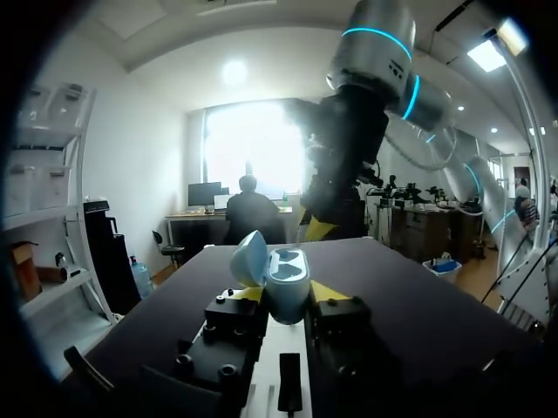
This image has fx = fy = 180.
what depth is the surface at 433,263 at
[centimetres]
Approximately 110.9 cm.
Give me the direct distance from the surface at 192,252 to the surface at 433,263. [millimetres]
Around 3042 mm.
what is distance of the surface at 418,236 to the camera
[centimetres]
Roughly 143.5 cm.
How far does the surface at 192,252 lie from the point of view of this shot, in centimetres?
About 253.8 cm.
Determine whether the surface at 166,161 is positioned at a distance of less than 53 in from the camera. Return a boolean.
False
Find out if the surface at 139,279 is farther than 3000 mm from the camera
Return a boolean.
False
